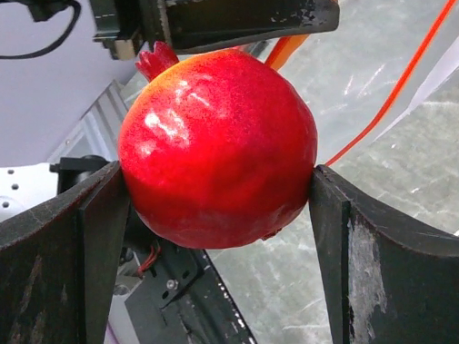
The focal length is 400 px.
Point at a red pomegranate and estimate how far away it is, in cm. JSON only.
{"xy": [207, 126], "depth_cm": 11.8}
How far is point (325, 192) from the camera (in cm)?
11.5
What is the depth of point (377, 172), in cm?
37.5
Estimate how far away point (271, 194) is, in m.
0.124
